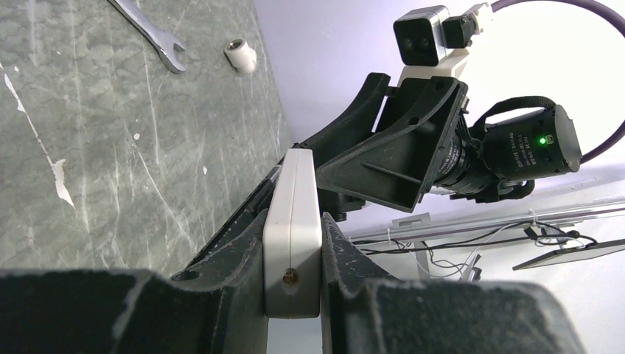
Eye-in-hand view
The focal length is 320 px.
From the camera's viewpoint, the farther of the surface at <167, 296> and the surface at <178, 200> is the surface at <178, 200>.
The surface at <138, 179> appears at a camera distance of 27.6 centimetres.
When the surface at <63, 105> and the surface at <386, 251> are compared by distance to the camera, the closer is the surface at <63, 105>.
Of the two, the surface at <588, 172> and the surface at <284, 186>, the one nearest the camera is the surface at <284, 186>.
